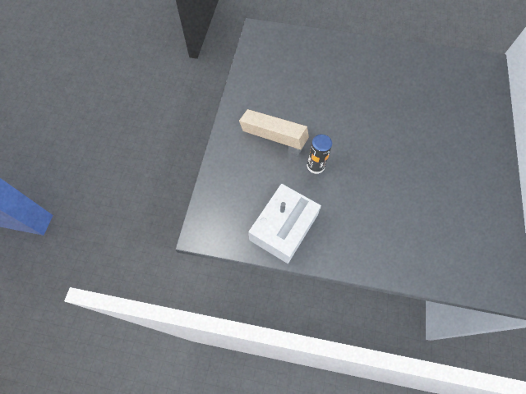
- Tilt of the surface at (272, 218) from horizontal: 0 degrees
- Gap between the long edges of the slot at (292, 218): 24 mm
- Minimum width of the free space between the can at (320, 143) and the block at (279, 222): 108 mm
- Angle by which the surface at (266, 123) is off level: 15 degrees
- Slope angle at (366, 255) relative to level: 0 degrees
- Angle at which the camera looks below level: 65 degrees
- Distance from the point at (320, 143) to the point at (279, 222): 237 mm
